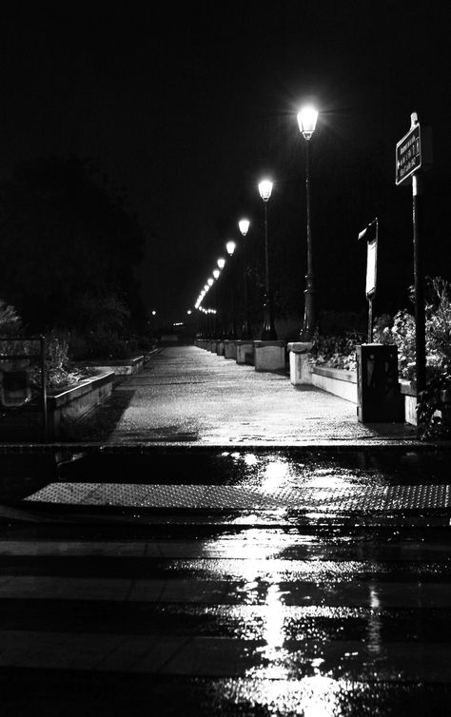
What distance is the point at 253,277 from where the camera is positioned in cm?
5684

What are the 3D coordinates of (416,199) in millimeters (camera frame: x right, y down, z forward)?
(2793, -2333, 12664)

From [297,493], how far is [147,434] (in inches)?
189

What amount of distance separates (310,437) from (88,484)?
4.02 meters

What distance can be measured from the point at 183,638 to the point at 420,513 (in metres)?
3.77

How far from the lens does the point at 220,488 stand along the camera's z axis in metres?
8.95

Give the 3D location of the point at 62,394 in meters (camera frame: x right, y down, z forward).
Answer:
(-2.53, 0.55, 13.39)

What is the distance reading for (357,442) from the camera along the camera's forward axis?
456 inches

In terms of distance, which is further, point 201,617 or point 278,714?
point 201,617

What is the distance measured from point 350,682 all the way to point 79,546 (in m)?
3.47

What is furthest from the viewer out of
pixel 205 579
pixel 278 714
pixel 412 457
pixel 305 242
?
pixel 305 242

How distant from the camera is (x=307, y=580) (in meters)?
5.81

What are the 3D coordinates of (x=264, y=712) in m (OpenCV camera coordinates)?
(0.16, 1.49, 3.64)

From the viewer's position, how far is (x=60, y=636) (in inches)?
183

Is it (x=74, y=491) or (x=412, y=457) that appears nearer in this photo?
(x=74, y=491)

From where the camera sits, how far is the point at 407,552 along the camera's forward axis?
662cm

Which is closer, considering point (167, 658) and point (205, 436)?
point (167, 658)

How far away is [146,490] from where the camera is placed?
886 cm

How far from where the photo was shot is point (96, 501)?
8.41 m

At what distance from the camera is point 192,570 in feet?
20.1

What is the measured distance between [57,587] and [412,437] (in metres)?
7.27

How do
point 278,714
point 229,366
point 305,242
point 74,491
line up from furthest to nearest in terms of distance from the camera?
point 305,242 → point 229,366 → point 74,491 → point 278,714

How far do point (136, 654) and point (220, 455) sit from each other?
22.6 ft
